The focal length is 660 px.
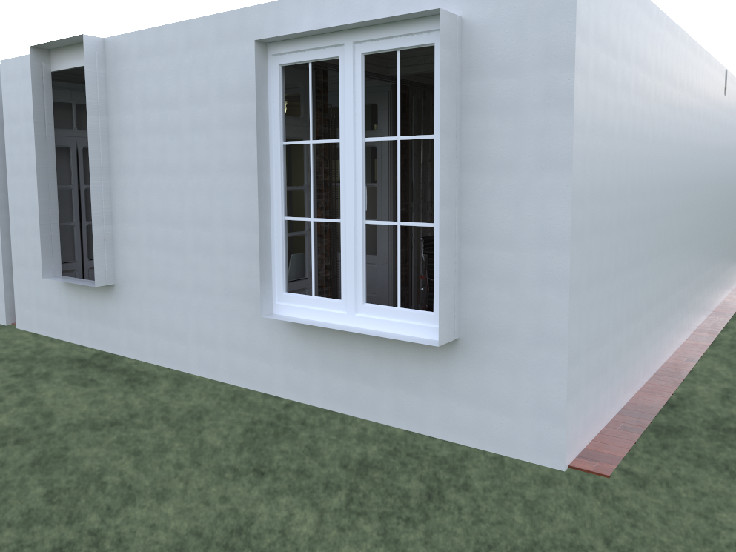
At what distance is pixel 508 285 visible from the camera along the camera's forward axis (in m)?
3.95

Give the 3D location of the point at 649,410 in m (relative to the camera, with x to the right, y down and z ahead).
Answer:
(2.05, 0.98, 4.82)

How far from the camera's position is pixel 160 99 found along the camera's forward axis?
563 cm

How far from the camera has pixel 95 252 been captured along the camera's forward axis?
242 inches

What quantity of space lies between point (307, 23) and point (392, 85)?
315 centimetres

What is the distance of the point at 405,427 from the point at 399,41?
8.38 ft

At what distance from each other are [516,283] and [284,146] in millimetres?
2059

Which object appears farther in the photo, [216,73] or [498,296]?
[216,73]

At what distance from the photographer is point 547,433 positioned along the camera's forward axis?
3.93m

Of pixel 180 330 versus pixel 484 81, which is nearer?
pixel 484 81

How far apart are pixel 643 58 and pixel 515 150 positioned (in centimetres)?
169

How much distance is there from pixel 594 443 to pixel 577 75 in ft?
7.56

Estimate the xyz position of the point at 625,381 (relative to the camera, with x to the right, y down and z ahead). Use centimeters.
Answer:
(192, 79, 492)

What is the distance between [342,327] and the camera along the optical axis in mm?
4487

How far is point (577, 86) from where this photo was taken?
11.8 ft

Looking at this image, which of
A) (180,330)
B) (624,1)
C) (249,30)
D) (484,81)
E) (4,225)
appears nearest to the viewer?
(484,81)

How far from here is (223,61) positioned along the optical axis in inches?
202

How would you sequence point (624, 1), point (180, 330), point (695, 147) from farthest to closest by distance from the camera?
1. point (695, 147)
2. point (180, 330)
3. point (624, 1)

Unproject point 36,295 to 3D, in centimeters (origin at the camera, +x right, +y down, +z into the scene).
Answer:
(-364, 21, 726)

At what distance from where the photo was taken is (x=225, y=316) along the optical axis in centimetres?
548

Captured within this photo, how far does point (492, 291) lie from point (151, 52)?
3709 mm

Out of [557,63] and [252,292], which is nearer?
[557,63]

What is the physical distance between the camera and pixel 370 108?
7.83 metres
